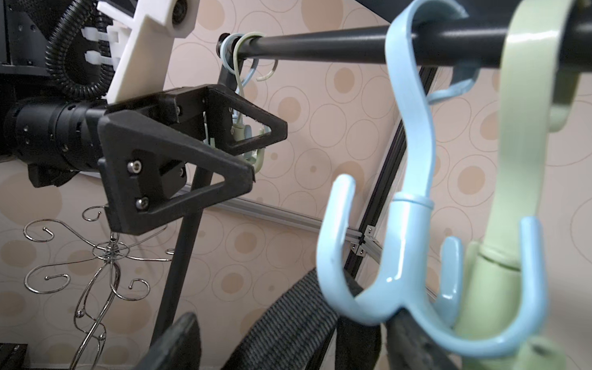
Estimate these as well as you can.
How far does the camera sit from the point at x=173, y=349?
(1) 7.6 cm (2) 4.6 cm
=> 1
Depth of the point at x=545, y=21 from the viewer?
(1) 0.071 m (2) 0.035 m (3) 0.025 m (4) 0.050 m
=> 1
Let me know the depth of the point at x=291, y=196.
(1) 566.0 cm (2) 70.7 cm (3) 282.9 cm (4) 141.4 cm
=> 2
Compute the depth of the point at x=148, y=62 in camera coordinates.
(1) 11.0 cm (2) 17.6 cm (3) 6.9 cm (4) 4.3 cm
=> 2
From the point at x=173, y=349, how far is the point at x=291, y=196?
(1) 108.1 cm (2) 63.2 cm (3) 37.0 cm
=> 2
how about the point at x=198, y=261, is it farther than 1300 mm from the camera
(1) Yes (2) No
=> 2
